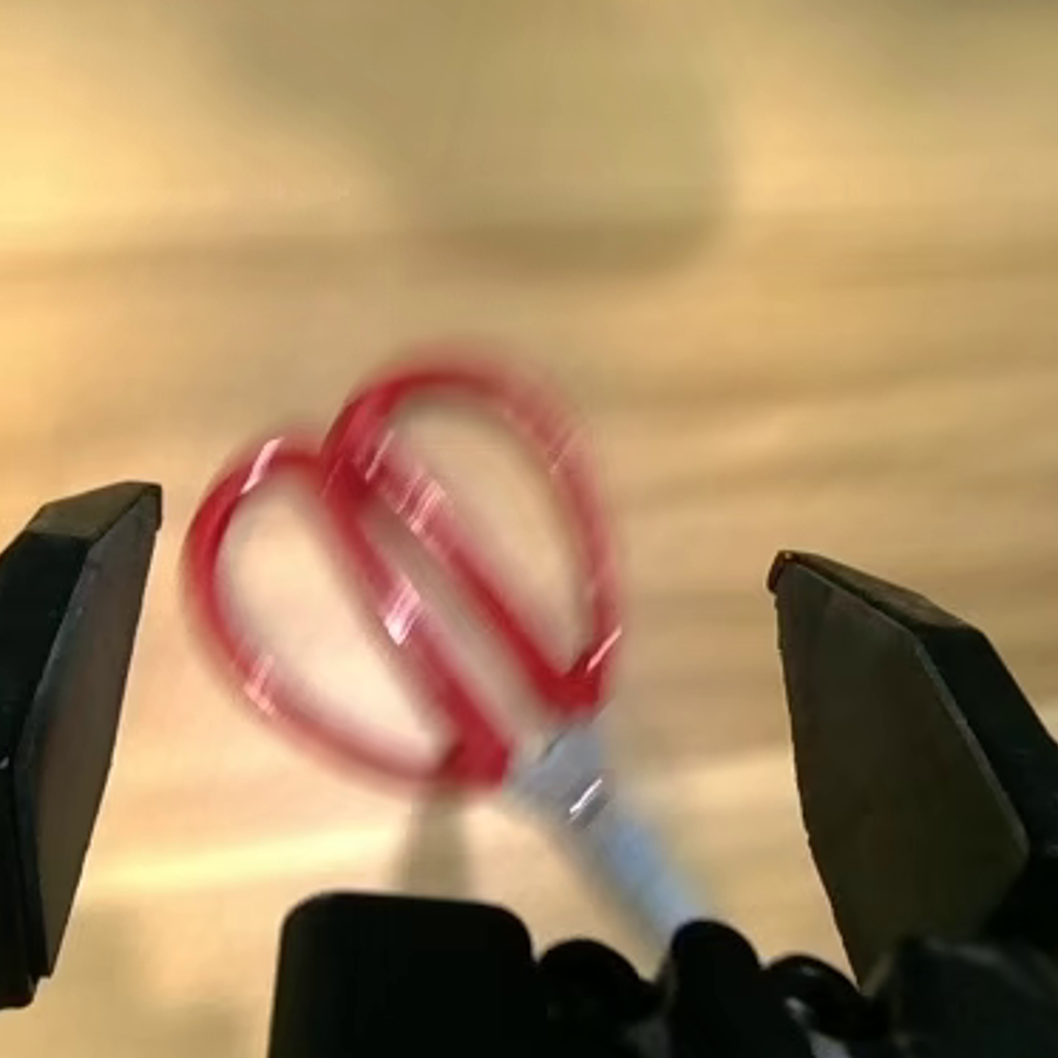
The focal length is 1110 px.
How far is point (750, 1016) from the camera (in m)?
0.06
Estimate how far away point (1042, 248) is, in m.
0.26
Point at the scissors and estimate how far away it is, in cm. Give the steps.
Location: (358, 469)
Opposite edges: (269, 719), (619, 633)
Span in the image = sqrt((619 - 269)**2 + (719 - 633)**2) = 360 px
Actual span ~ 7.2 cm
Distance from the camera = focal length * actual span / span in the image = 1110 * 7.2 / 360 = 22.2 cm
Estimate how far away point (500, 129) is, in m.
0.26
